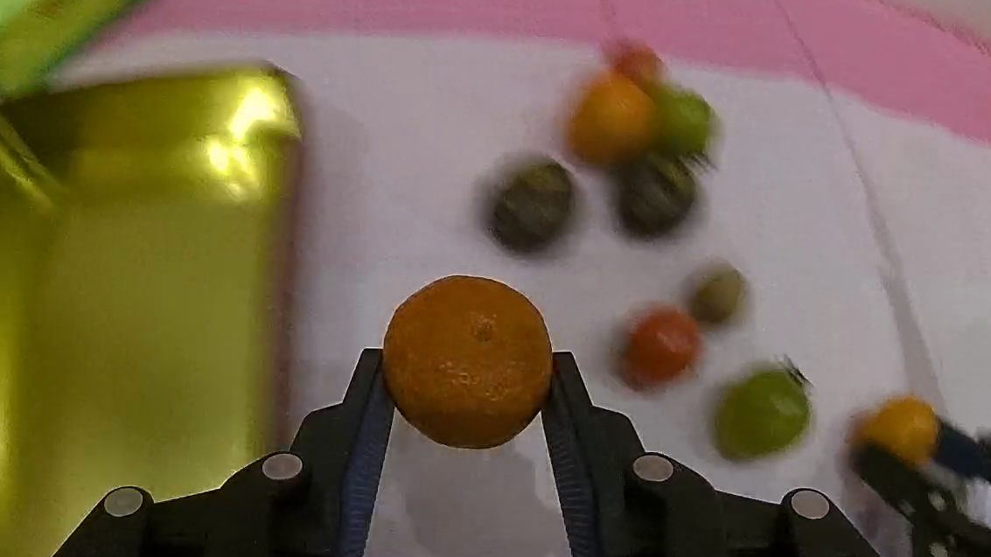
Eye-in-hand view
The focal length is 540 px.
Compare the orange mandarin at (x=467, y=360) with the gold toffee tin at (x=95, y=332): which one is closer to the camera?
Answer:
Looking at the orange mandarin at (x=467, y=360) and the gold toffee tin at (x=95, y=332), the camera sits closer to the orange mandarin.
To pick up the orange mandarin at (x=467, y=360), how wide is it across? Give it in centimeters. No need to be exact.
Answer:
The real width of the orange mandarin at (x=467, y=360) is roughly 3 cm.
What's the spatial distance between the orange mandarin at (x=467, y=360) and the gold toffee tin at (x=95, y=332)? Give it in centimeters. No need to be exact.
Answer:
The orange mandarin at (x=467, y=360) and the gold toffee tin at (x=95, y=332) are 17 cm apart.
